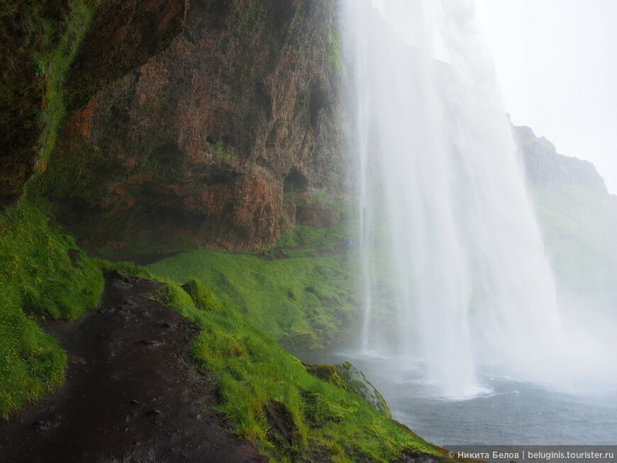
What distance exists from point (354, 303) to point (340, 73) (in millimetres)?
22977

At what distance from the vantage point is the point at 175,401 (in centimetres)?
654

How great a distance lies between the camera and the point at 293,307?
32.2 metres

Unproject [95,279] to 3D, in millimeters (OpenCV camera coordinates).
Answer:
(-6119, 1364, 11711)

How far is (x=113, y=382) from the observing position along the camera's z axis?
676 centimetres

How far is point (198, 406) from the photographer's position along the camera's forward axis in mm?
6562

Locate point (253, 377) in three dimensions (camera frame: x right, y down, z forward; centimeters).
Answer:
(-114, 302, 843)

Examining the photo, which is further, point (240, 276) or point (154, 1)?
point (240, 276)

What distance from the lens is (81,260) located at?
1209 cm

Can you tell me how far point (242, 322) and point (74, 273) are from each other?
5051mm

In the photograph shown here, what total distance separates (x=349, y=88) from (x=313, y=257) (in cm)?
1967

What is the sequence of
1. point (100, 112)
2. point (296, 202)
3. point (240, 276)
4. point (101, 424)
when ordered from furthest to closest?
point (296, 202), point (240, 276), point (100, 112), point (101, 424)

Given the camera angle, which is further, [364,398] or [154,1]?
[364,398]

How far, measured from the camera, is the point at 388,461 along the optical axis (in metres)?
7.61

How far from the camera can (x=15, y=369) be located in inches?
226

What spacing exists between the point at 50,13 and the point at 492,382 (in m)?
23.8

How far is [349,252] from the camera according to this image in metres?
44.9

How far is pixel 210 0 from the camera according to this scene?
820 inches

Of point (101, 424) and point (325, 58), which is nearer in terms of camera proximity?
point (101, 424)

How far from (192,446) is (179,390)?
1.54 meters

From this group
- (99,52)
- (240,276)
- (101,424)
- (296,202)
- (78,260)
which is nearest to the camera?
(101,424)

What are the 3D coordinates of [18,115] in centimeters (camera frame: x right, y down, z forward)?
(-401, -160, 564)

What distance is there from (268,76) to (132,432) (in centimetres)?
2424
